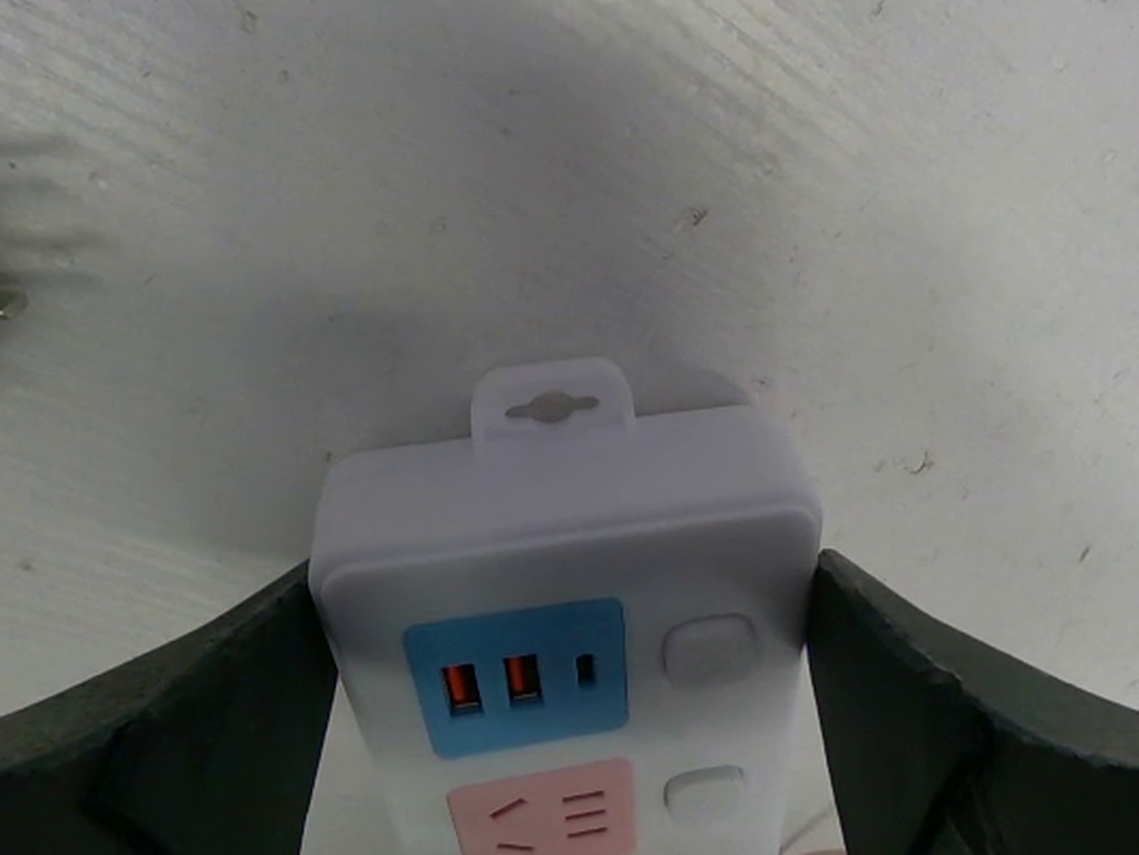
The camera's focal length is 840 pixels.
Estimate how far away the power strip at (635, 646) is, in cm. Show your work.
Physical size ~ 7.4 cm
Opposite edges: (335, 646), (801, 646)
Apparent size = 801 - 335 = 466 px
Distance from the camera = focal length * physical size / apparent size = 840 * 7.4 / 466 = 13.3 cm
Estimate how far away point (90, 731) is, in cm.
7.6
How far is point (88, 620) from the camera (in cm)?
15.0
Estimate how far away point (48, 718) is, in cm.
8.0
